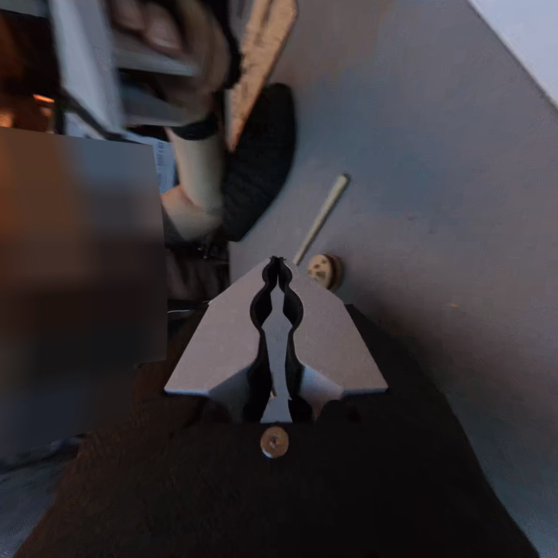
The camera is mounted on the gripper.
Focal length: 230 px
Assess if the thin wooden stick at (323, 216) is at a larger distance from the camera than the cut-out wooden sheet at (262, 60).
No
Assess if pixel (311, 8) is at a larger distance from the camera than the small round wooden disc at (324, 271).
Yes
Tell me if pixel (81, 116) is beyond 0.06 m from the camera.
Yes
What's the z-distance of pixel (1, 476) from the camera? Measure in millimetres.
247 mm
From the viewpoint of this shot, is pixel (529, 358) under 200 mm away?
Yes
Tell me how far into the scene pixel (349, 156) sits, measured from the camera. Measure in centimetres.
15 cm
